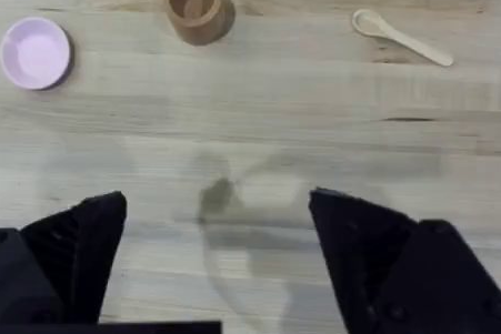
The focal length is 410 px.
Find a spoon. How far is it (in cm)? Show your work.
Location: (401, 38)
Endpoints: (352, 15), (451, 64)
Apparent size = sqrt((451 - 352)^2 + (64 - 15)^2) = 110 px
Real size: about 11.3 cm
Distance from the camera = focal length * real size / apparent size = 410 * 11.3 / 110 = 42.1 cm
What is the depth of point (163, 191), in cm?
44.1
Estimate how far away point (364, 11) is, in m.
0.424
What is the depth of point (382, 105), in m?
0.424
